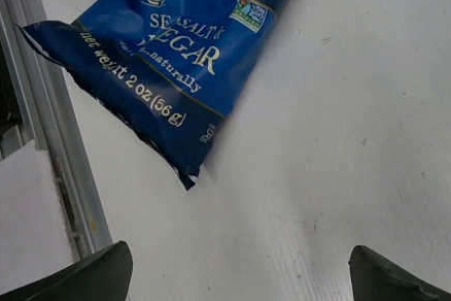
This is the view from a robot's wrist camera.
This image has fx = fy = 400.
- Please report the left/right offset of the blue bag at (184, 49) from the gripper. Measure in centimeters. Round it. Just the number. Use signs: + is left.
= +4
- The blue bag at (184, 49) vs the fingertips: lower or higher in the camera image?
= higher
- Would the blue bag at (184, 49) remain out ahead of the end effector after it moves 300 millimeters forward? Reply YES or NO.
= NO
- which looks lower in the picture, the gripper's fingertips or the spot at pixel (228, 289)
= the spot at pixel (228, 289)
